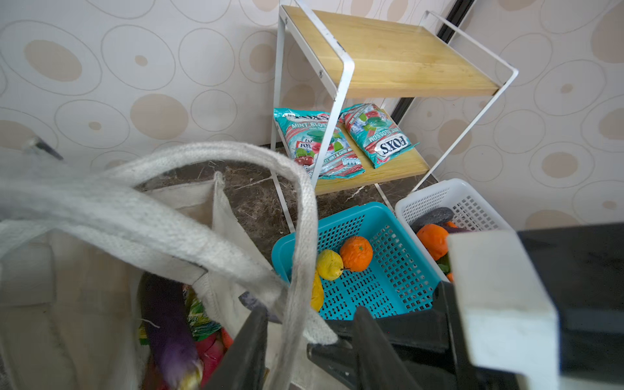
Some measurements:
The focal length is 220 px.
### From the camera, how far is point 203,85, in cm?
46.6

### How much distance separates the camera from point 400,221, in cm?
44.8

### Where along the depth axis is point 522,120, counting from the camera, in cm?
55.4

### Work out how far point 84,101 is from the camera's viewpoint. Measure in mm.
389

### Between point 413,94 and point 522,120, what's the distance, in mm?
500

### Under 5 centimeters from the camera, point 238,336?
no

